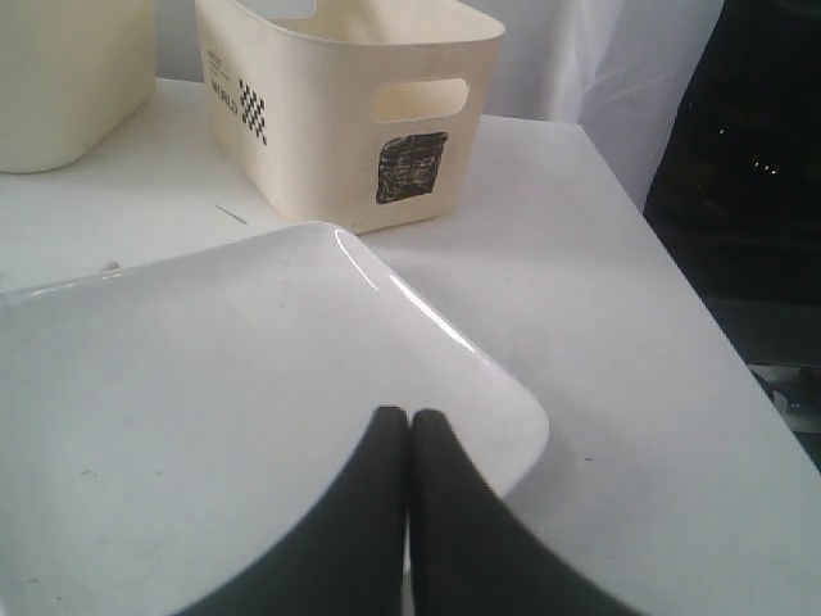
With respect to the fingers, the white plate at pixel (194, 384) is located on the left.
The forward distance from the fingertips along the gripper's pointing direction to the white plate at pixel (194, 384) is 204 mm.
